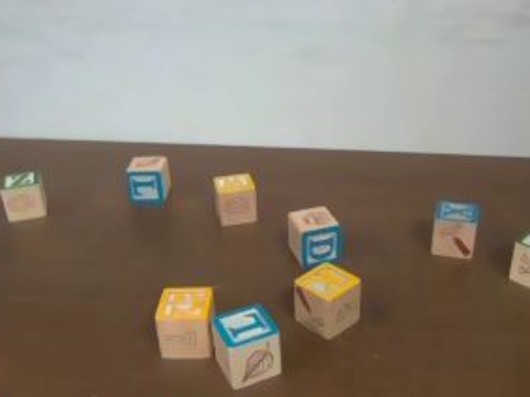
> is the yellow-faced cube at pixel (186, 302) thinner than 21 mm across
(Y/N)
N
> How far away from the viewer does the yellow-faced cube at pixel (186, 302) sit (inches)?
14.2
